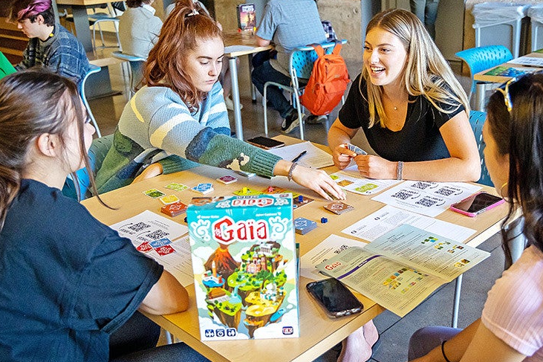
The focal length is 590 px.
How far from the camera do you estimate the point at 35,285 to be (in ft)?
3.81

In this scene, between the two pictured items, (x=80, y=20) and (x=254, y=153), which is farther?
(x=80, y=20)

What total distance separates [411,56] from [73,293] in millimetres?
1416

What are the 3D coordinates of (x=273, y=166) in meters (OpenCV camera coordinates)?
(0.01, -0.05, 1.89)

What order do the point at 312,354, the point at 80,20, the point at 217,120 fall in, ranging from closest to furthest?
1. the point at 312,354
2. the point at 217,120
3. the point at 80,20

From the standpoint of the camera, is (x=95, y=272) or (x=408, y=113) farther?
(x=408, y=113)

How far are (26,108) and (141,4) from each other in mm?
4012

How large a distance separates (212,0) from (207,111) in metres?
7.74

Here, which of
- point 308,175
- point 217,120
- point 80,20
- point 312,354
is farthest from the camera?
point 80,20

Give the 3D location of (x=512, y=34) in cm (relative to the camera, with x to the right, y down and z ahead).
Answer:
(258, -156, 622)

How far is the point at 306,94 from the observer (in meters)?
4.43

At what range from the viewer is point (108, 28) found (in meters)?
10.8

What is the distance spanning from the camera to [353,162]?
6.99ft

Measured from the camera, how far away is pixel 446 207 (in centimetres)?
171

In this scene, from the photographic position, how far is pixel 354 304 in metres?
1.25

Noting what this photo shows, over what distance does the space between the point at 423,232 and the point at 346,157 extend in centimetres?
57

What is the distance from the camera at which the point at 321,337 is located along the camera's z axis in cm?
116

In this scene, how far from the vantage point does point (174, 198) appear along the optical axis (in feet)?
6.22

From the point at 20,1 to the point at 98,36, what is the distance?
6.83 m

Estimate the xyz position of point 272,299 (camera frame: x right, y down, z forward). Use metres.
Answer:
(0.00, 0.22, 1.11)

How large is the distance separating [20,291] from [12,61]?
20.8 feet

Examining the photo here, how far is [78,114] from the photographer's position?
1.35 m
